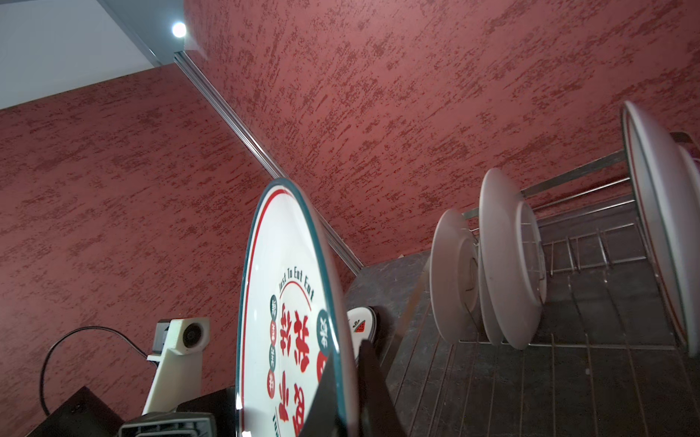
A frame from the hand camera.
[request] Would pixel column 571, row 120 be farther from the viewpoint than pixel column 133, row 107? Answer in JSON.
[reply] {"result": false}
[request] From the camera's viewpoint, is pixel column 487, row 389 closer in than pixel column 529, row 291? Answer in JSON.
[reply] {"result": false}
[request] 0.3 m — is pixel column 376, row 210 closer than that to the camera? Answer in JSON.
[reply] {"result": false}
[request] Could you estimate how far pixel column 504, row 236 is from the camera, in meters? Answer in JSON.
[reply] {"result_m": 0.252}
